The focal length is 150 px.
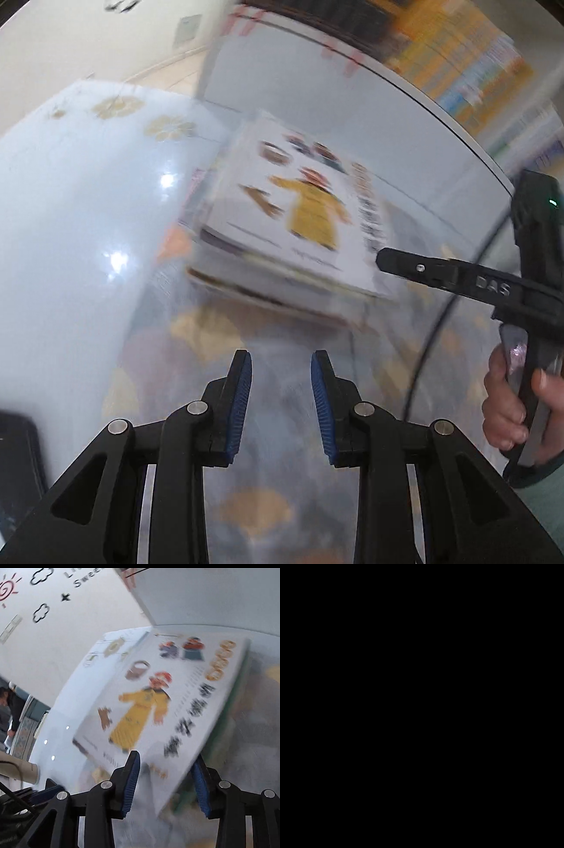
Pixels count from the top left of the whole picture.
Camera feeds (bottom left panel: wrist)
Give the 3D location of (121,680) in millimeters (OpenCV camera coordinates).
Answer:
(-27, -38, 211)

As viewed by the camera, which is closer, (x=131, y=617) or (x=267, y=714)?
(x=267, y=714)

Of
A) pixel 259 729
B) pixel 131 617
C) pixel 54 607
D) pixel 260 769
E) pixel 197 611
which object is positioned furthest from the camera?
pixel 131 617

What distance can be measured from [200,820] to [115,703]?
17.1 centimetres

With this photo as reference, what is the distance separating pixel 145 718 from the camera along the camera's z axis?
15.5cm

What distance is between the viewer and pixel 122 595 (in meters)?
1.237

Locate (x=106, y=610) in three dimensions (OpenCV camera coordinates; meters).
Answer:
(-0.345, -0.908, 1.208)

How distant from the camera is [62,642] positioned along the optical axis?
1082 millimetres

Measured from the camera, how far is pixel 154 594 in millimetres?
282

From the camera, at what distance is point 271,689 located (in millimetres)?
146

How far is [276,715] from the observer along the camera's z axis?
0.423 feet

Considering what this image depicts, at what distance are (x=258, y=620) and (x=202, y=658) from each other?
0.183 meters

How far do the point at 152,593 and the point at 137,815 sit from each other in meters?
0.419

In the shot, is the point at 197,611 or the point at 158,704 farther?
the point at 197,611

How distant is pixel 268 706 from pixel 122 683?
0.638 feet

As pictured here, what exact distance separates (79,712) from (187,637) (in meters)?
0.289

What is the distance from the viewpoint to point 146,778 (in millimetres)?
122

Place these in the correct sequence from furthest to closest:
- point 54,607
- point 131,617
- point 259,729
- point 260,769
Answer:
point 131,617
point 54,607
point 259,729
point 260,769

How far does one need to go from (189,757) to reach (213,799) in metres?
0.047

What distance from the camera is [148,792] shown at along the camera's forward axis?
4.52 inches

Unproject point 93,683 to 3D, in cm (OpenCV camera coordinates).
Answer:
(-12.4, -6.4, 38.6)

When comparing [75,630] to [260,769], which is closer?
[260,769]

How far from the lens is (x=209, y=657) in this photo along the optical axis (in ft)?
0.508
